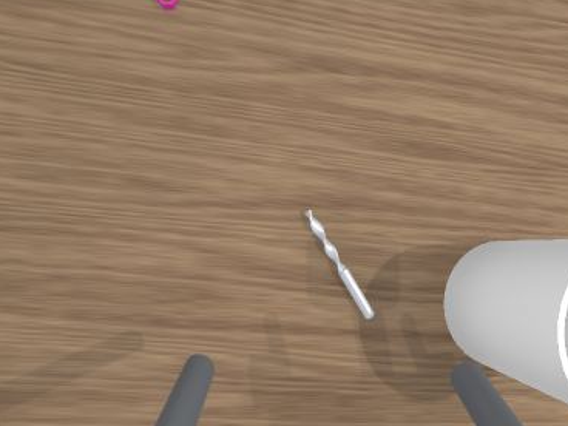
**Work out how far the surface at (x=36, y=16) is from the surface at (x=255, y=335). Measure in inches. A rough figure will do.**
8 in.

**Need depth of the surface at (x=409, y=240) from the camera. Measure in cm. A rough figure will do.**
22 cm.

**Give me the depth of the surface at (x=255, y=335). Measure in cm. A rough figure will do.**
21 cm.

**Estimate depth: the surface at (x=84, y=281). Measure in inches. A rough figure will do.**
8 in.

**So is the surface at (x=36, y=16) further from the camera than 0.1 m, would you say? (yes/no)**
Yes.

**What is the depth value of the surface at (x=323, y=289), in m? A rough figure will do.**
0.21 m.

